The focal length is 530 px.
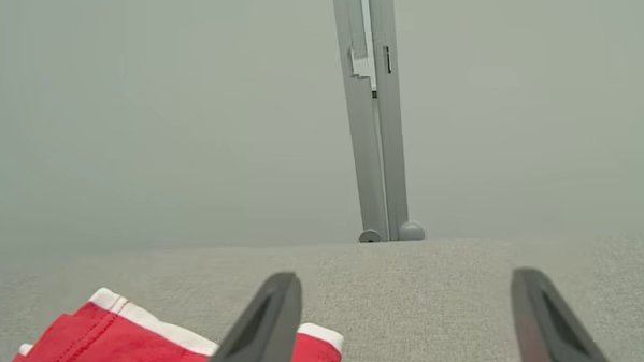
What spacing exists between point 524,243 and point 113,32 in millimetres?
633

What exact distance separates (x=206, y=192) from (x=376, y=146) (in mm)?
277

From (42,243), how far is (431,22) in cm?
73.2

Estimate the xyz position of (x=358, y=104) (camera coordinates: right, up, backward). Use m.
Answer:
(0.055, 0.107, -0.768)

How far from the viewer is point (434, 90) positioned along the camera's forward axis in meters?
0.74

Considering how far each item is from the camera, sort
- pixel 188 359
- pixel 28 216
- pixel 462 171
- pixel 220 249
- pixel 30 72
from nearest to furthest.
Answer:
pixel 188 359, pixel 220 249, pixel 462 171, pixel 30 72, pixel 28 216

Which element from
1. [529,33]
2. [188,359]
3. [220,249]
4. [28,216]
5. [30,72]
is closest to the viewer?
[188,359]

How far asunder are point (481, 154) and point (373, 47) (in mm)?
213

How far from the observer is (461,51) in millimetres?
719

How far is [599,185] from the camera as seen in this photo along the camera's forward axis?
28.92 inches

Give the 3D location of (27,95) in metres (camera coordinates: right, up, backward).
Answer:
(-0.432, 0.124, -0.856)

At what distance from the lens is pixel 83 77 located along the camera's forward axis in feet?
2.72

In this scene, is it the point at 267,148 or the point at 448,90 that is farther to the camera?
the point at 267,148

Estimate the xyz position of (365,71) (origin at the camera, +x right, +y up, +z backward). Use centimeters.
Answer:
(6.3, 15.1, -75.5)

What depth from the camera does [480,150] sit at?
29.83 inches

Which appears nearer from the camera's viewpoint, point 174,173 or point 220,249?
point 220,249

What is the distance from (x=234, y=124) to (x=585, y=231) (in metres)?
0.55

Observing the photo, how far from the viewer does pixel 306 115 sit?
0.78 m

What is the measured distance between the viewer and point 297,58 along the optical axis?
2.495 feet

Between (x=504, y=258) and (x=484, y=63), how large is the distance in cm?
37.5

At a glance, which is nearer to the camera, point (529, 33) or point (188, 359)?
point (188, 359)

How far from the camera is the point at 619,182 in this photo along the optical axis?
727 mm

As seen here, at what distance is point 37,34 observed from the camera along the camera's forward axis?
821 mm
